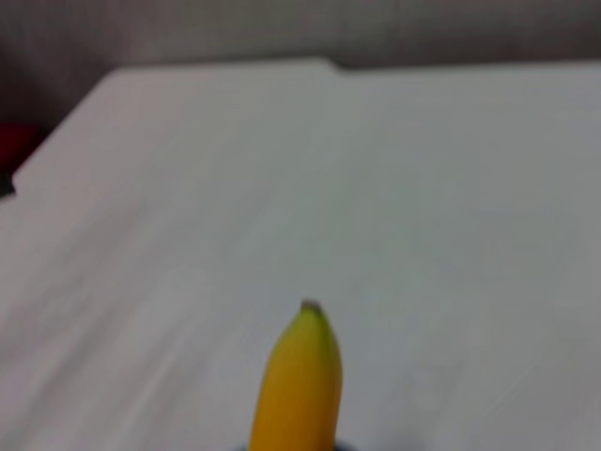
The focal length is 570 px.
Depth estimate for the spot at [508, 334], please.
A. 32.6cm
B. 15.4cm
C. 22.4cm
A.
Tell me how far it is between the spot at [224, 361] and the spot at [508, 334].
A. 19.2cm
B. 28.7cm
A.
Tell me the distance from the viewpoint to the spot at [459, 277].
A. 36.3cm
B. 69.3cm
A.
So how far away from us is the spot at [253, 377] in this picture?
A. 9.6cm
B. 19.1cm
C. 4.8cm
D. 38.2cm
D.
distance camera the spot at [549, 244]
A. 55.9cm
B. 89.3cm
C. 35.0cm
C.
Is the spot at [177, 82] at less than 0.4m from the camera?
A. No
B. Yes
A.
